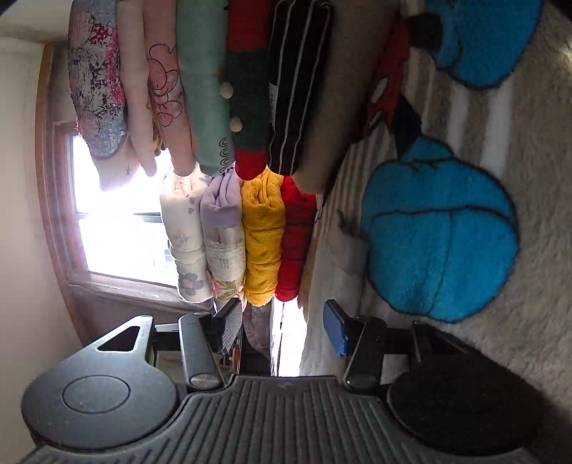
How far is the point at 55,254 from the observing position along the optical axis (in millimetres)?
1724

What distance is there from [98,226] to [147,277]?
63.5cm

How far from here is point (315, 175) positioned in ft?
0.897

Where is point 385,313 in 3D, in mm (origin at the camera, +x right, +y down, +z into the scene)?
(54, 39, 130)

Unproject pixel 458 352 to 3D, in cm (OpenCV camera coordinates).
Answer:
(5.3, 3.4, 6.3)

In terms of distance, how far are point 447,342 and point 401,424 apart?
37mm

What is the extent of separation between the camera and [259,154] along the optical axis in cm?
25.0

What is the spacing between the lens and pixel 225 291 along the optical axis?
40.8 cm

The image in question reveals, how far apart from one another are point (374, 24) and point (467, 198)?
0.131 m

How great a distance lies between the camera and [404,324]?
10.8 cm

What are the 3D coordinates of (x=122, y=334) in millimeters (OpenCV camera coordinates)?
(-55, 32, 76)

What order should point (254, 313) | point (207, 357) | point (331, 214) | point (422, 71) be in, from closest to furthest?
point (207, 357) < point (422, 71) < point (331, 214) < point (254, 313)

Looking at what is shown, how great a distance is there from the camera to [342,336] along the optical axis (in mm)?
100

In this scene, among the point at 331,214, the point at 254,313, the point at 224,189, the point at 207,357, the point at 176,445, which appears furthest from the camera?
the point at 254,313

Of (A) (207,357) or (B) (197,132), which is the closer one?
(A) (207,357)

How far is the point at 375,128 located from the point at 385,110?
0.72 inches

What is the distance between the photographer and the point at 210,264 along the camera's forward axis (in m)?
0.385

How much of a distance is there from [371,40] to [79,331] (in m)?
3.121

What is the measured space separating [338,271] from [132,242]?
2.193 metres

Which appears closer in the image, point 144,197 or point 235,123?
point 235,123

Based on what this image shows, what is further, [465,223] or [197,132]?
[197,132]

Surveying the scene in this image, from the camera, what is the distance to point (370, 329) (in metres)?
0.091

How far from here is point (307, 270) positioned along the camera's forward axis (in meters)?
0.384
